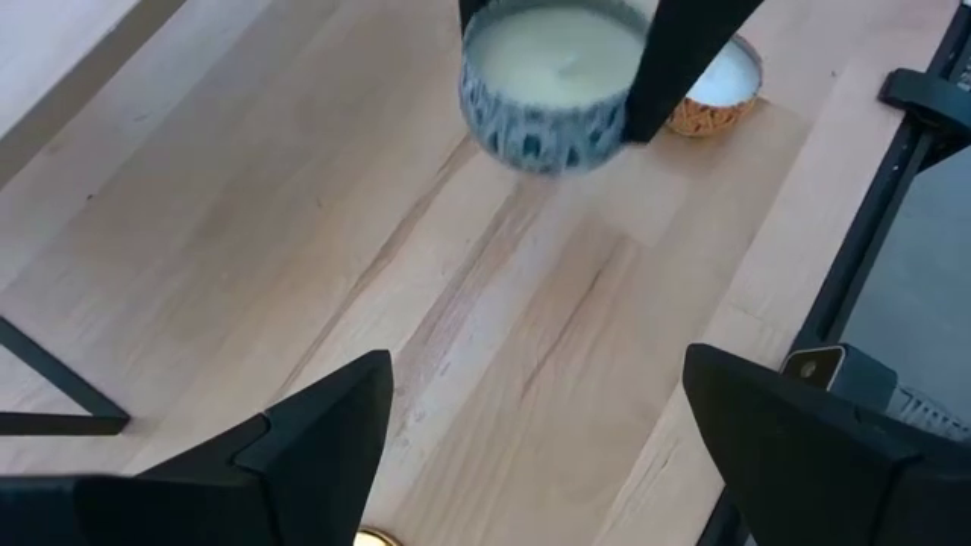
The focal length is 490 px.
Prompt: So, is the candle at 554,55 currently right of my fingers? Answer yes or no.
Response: yes

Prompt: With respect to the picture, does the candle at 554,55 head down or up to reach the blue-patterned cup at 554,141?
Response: down

